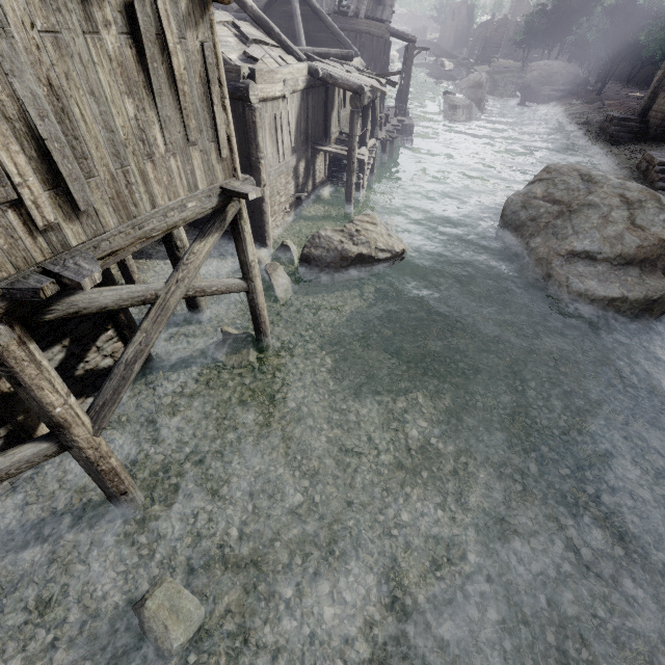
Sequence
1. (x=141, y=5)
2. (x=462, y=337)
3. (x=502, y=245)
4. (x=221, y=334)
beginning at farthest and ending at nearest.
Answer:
(x=502, y=245) → (x=462, y=337) → (x=221, y=334) → (x=141, y=5)

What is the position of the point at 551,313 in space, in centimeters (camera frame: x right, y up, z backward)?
(770, 68, -1170)

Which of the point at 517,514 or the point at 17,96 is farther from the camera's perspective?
the point at 517,514

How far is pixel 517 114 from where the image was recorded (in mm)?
39781

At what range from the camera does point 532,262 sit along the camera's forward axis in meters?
13.0

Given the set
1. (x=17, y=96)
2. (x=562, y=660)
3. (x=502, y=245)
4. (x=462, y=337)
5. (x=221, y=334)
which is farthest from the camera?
(x=502, y=245)

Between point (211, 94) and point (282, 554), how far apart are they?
7.95 metres

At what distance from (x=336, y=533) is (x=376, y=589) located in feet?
3.55

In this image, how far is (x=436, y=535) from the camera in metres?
6.31

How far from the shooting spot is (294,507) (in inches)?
257

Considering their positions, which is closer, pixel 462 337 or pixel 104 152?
pixel 104 152

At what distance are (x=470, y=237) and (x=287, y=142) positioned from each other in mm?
9315

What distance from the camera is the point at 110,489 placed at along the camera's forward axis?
5586 millimetres

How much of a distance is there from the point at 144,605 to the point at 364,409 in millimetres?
5333

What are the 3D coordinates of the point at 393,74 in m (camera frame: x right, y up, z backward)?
(2.83, 12.01, -15.46)

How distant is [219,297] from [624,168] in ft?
91.9

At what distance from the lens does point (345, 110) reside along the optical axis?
63.4 ft

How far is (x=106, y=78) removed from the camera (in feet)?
12.9

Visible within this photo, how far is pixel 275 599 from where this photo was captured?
5.46m

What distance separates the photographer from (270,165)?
12.3 metres

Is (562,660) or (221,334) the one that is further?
(221,334)

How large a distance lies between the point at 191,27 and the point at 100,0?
1.45 m

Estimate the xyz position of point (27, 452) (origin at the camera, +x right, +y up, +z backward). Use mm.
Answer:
(-3970, -1562, -4328)
